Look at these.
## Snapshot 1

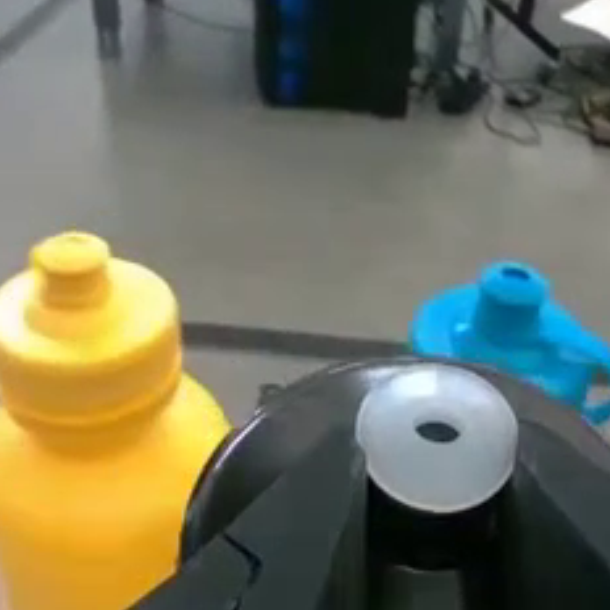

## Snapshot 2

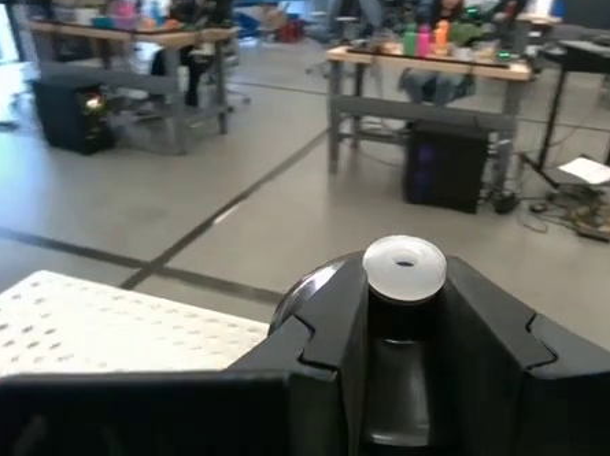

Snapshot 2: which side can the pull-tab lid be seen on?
right

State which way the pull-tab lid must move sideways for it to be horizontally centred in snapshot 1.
right

